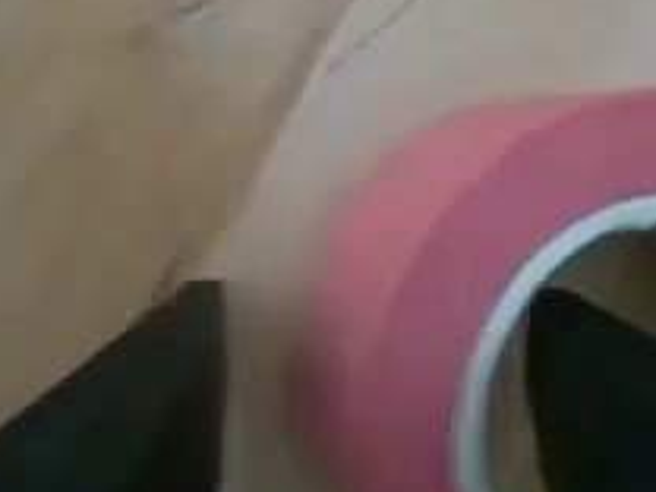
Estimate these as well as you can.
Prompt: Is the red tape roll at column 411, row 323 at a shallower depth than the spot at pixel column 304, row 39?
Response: Yes

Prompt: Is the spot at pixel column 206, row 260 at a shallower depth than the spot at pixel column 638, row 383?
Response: No

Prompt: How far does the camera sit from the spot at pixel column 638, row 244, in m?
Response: 0.122

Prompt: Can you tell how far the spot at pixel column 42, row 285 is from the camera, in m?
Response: 0.121

